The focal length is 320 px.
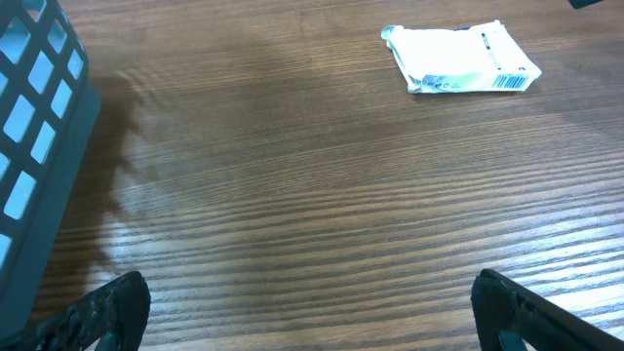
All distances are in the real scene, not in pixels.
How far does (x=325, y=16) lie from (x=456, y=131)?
0.629 ft

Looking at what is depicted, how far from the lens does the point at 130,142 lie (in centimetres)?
26.1

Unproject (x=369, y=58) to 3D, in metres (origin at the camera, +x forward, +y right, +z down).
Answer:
(0.313, 0.055, -0.118)

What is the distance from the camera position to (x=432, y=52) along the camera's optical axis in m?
0.285

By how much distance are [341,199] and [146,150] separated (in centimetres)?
16.3

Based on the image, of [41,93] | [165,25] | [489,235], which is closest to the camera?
[41,93]

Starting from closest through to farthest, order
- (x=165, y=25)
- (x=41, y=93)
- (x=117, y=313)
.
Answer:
1. (x=117, y=313)
2. (x=41, y=93)
3. (x=165, y=25)

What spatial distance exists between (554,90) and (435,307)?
24.1 centimetres

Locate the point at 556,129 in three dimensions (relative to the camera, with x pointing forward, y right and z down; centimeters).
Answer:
(27.1, 21.0, -4.1)

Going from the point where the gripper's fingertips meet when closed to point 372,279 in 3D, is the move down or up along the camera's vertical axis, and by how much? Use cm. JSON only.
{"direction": "down", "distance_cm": 3.4}

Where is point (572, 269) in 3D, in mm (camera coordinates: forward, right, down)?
(212, 176, 63)

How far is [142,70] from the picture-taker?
30.3cm

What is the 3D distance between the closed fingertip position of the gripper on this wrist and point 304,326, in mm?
115

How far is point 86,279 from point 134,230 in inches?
1.60

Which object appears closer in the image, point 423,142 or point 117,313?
point 117,313

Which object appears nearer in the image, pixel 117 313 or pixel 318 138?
pixel 117 313

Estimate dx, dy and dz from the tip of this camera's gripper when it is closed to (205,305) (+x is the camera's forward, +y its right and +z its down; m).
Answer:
(0.104, -0.067, 0.048)

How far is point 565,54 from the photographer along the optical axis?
319mm

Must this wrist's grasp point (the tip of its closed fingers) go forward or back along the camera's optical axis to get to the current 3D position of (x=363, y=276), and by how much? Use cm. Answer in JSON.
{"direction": "forward", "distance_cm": 11.4}

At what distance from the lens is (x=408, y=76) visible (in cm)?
28.5

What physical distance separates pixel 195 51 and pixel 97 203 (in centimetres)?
17.3

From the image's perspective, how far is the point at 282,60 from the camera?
12.21 inches

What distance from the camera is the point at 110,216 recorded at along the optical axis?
0.228 meters

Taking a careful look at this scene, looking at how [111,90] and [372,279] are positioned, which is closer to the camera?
[372,279]

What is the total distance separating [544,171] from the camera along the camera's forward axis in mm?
250

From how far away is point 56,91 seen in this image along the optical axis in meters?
0.205

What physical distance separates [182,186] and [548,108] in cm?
32.2
